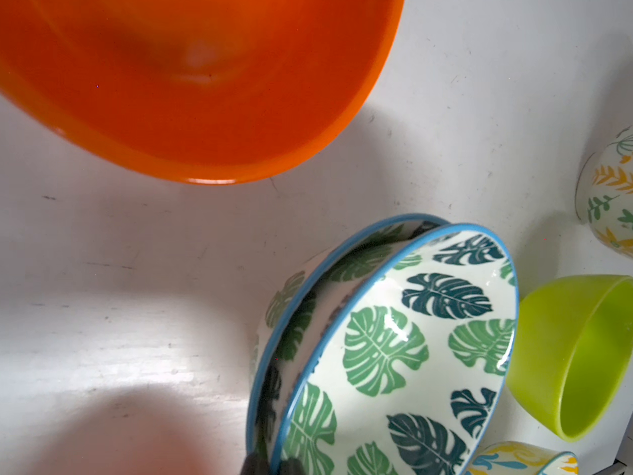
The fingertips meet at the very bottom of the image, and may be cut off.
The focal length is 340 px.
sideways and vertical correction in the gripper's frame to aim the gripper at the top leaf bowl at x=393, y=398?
Right by 5.8 centimetres; down by 3.6 centimetres.
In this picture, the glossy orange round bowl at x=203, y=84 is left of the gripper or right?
Left.
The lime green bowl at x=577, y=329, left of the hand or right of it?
Right.
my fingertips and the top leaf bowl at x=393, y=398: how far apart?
9.3 centimetres.
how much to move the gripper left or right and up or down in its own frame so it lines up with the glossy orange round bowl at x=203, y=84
Left by 2.4 centimetres; up by 9.1 centimetres.
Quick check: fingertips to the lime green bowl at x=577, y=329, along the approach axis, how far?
10.5 centimetres.
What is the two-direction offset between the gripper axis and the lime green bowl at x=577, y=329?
Right by 18.0 centimetres; down by 2.7 centimetres.
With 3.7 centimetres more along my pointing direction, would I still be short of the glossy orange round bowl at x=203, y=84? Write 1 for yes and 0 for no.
1
